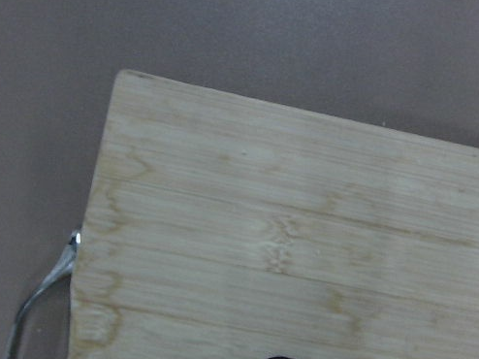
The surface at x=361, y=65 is 0.0 in above the table.
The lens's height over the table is 7.2 in.
